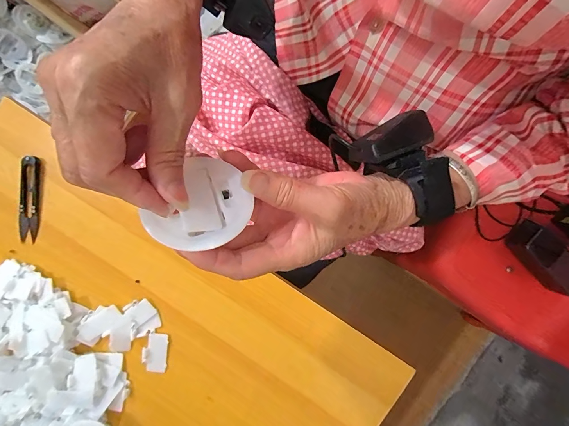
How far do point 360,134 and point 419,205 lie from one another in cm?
15.4

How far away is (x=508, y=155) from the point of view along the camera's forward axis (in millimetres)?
245

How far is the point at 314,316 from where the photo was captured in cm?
37.2

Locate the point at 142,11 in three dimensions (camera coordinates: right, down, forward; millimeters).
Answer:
(-69, -99, 144)

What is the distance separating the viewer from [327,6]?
0.301 metres

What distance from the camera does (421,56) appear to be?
0.886ft

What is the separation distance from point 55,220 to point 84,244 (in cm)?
4.4

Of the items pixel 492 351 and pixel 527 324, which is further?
pixel 492 351

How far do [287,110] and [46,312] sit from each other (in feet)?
1.178

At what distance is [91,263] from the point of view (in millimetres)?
375

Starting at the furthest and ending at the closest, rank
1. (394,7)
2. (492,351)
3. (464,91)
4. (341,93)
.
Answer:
(492,351), (341,93), (464,91), (394,7)

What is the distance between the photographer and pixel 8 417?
360 mm

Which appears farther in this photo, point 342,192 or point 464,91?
point 464,91

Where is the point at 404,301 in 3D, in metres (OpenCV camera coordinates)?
(0.353, 0.259, 0.923)

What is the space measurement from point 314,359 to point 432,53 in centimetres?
34.8

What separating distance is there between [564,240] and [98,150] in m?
0.684

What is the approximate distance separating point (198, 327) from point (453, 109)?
14.51 inches

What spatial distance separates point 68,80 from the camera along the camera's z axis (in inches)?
4.94

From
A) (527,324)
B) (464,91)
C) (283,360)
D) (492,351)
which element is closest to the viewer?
(464,91)

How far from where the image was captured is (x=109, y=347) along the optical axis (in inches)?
14.66

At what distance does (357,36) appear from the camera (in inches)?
11.24

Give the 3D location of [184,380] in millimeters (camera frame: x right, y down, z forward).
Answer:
(-121, 200, 380)
